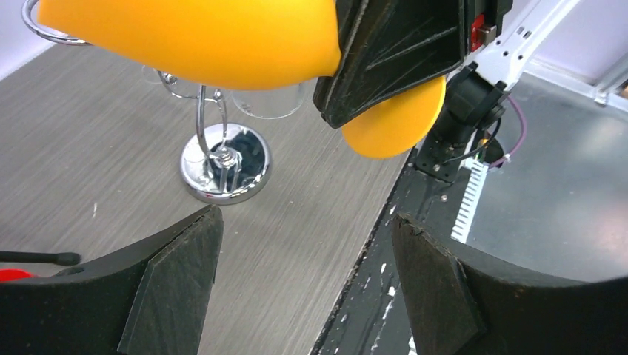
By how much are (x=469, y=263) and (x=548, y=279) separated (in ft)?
0.057

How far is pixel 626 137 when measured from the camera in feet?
1.999

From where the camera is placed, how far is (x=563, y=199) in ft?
1.758

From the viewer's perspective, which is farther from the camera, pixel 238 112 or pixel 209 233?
pixel 238 112

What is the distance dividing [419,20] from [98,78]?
0.638 metres

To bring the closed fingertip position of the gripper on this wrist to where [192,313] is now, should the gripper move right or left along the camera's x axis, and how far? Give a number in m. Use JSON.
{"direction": "left", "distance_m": 0.039}

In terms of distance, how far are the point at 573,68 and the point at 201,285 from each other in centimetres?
86.4

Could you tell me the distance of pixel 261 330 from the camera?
1.358 feet

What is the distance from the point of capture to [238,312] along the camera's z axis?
42.1 cm

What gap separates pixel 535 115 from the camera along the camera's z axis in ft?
2.041

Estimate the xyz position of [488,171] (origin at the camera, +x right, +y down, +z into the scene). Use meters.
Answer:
(0.302, -0.011, 0.552)

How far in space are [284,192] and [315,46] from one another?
1.269 feet

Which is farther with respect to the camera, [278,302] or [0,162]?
[0,162]

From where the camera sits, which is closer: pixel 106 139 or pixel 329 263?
pixel 329 263

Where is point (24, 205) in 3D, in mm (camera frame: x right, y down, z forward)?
(-429, 40, 469)

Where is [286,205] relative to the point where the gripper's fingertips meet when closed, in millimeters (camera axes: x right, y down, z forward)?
(-39, 25, 349)

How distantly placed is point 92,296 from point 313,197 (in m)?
0.450

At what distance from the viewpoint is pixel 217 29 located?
10.9 cm

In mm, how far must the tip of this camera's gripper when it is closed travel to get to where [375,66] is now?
84

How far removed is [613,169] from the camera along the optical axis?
57.1 cm

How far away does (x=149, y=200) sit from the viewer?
48.6cm

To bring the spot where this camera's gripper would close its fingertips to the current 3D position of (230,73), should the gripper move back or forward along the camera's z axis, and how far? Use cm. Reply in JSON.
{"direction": "back", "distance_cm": 2.6}

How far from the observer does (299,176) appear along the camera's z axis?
52.4 cm

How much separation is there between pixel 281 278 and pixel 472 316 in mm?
396

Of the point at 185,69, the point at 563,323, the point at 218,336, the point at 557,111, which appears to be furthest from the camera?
the point at 557,111

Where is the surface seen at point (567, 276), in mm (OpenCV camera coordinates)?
(379, 146, 473)

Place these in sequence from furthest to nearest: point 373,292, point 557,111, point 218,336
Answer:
point 557,111 > point 373,292 > point 218,336
